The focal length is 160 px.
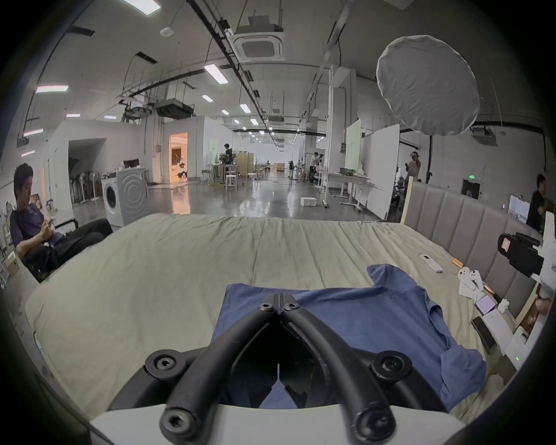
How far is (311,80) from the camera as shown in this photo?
15.860 feet

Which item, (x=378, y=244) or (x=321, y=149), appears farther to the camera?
(x=321, y=149)

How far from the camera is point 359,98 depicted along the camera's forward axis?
4.944 meters

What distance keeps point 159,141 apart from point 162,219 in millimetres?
7439

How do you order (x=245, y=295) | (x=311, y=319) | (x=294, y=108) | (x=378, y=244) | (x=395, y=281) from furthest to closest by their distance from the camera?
(x=294, y=108) > (x=378, y=244) > (x=395, y=281) > (x=245, y=295) > (x=311, y=319)

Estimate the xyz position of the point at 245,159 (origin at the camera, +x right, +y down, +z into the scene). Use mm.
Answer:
(-1356, -2644, 6455)

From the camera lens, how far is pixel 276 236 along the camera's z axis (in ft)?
2.568

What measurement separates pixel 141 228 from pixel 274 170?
6.606m

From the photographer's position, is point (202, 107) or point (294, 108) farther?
point (294, 108)

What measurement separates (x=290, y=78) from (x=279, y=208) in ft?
19.132

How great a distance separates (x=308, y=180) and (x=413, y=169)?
14.455 ft

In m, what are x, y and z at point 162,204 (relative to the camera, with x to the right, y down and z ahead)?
(-2.802, -0.457, 3.329)

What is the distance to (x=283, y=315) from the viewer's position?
8.6 cm

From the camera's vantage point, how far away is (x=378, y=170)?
9.192 feet

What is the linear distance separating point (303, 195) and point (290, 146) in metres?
3.474

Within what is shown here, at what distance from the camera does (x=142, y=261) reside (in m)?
0.473

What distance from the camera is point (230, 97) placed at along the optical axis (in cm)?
587.4

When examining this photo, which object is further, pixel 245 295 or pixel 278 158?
pixel 278 158

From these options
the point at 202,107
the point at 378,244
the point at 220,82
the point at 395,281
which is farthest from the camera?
the point at 202,107

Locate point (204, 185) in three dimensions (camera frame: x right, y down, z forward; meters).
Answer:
(-2.691, -1.385, 5.520)

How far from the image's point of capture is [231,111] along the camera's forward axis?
21.138ft

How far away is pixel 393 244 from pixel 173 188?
6.247 metres

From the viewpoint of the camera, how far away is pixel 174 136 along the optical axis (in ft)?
19.305
